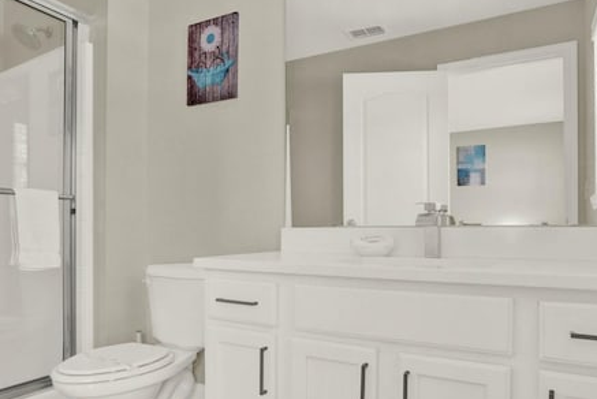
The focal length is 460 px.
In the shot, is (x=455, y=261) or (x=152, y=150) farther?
(x=152, y=150)

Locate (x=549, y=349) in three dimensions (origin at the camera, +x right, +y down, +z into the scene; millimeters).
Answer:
(596, 357, 1087)

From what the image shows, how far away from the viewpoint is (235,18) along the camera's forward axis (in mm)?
2332

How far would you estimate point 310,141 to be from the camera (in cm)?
208

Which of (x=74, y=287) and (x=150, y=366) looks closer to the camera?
(x=150, y=366)

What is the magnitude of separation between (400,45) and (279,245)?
3.28ft

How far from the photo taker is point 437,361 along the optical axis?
120cm

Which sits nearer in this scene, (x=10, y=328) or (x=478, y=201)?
(x=478, y=201)

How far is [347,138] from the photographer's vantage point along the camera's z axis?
1.98 meters

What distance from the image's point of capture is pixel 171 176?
8.22ft

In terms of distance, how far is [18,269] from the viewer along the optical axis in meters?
2.26

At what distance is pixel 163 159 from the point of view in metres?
2.54

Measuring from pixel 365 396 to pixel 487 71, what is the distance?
1232 mm

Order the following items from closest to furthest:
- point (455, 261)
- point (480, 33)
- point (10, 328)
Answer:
point (455, 261) < point (480, 33) < point (10, 328)

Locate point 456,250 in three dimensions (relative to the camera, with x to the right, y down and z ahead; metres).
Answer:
(0.59, 0.19, 1.73)

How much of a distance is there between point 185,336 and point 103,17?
67.7 inches

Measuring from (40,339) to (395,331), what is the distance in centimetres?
193

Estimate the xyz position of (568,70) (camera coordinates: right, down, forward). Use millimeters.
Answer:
(914, -433, 1616)

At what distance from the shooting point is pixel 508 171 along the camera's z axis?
167 cm

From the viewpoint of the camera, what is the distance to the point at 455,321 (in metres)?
1.18

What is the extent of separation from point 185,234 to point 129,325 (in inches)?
24.4

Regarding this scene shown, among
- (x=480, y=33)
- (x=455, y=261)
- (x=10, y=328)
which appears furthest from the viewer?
(x=10, y=328)

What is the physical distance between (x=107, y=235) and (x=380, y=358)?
168 cm
